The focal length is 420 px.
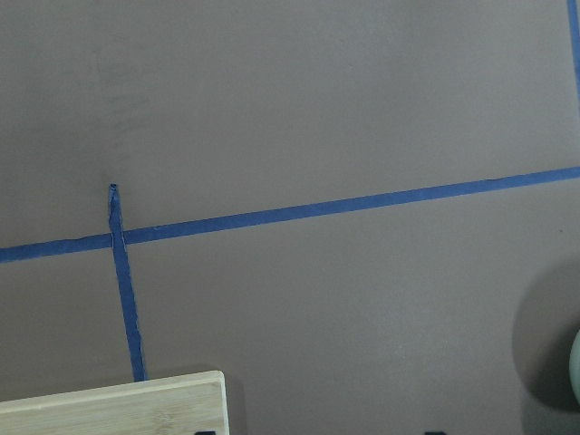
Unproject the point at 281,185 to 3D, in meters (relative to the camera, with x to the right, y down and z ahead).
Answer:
(-0.007, -0.027, 0.324)

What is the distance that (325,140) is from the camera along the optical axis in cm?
33.0

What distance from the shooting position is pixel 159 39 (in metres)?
0.304

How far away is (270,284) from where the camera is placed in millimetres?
325

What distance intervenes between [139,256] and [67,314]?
63 millimetres

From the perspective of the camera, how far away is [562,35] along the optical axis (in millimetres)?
370

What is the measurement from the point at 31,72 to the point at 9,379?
0.699 ft

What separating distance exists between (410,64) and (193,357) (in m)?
0.286

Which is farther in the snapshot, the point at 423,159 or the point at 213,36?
the point at 423,159

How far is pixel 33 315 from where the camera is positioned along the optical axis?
0.961 ft

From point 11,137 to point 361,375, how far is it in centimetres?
31.3

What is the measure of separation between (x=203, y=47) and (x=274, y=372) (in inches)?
9.87

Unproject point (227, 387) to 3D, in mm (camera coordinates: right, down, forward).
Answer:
(-48, 127, 320)

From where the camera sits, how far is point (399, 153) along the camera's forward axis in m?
0.342

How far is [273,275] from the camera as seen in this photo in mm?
325

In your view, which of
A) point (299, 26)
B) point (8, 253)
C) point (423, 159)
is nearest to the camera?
point (8, 253)

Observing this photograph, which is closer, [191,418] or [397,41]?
[191,418]

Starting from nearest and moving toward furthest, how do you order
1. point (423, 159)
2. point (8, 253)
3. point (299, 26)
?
point (8, 253) < point (299, 26) < point (423, 159)

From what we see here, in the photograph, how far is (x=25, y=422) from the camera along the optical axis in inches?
10.87

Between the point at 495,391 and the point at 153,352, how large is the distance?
0.289 m

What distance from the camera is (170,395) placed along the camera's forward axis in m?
0.294

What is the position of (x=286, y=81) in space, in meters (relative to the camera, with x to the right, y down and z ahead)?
(-0.003, -0.106, 0.323)

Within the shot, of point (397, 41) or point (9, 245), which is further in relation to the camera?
point (397, 41)
